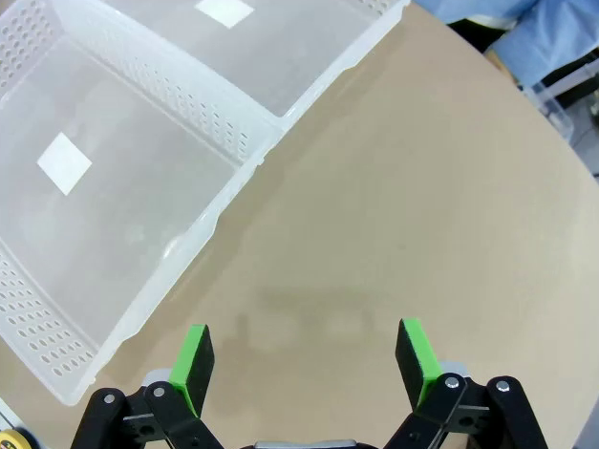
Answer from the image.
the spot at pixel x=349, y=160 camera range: 283 mm
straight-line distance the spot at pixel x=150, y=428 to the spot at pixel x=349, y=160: 243 mm
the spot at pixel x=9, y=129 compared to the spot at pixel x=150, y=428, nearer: The spot at pixel x=150, y=428
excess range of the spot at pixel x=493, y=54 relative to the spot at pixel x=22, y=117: 160 mm
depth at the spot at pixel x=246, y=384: 243 mm
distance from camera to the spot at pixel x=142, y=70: 235 mm
